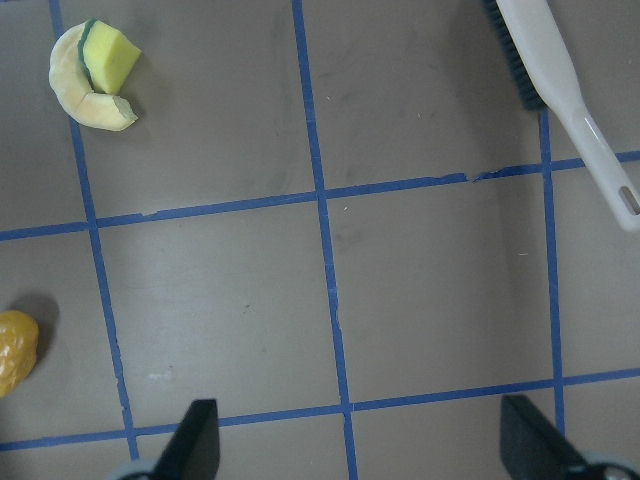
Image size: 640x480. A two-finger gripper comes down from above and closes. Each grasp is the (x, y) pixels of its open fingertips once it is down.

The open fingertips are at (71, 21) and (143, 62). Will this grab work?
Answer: Yes

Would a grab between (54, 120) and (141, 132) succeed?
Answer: No

